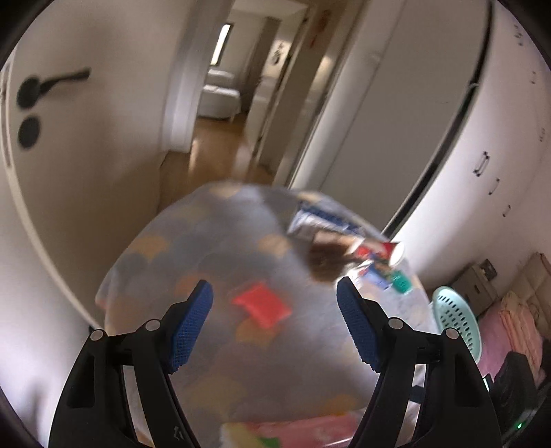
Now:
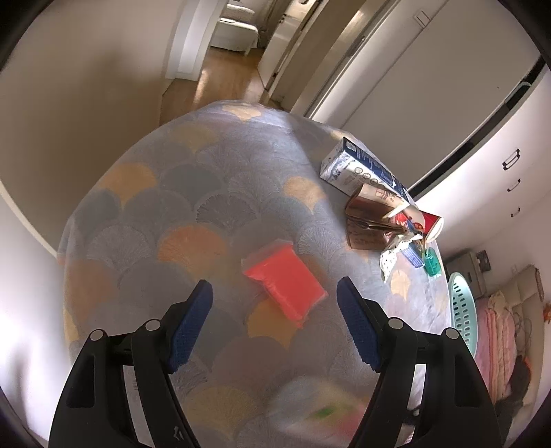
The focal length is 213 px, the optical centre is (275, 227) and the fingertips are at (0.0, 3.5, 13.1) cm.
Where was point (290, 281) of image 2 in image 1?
[262, 304]
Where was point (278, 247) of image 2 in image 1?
[255, 282]
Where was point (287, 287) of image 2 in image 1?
[263, 309]
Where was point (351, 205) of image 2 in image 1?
[311, 249]
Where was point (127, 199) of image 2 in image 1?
[151, 258]
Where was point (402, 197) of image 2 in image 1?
[353, 235]
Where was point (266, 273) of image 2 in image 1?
[247, 300]
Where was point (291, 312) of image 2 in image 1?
[266, 325]
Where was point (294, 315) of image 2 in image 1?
[268, 327]
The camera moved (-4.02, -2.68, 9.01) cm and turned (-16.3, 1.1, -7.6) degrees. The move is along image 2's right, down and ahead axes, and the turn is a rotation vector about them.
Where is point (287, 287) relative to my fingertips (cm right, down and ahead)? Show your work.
In image 1: (263, 309)
Lens distortion: too large to triangulate
Depth by eye ≈ 16.6 cm
Right of the camera = (x − centre x) × depth ÷ focal length = (287 − 275) × 16.6 ÷ 213 = 0.9 cm
Down from the camera = (y − centre y) × depth ÷ focal length = (287 − 227) × 16.6 ÷ 213 = 4.7 cm
From the fingertips = (right, down, depth) − fingertips = (0.9, 4.7, 16.6) − (0.0, 3.5, 13.1) = (0.9, 1.2, 3.5) cm
Between the fingers? no
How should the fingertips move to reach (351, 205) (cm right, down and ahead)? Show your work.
In image 1: (311, 249)
Lens distortion: too large to triangulate
Depth by eye ≈ 25.4 cm
Right of the camera ≈ 9.5 cm
Down from the camera ≈ -2.8 cm
From the fingertips = (right, down, depth) − fingertips = (9.5, -2.8, 25.4) − (0.0, 3.5, 13.1) = (9.5, -6.3, 12.3) cm
Between the fingers? no
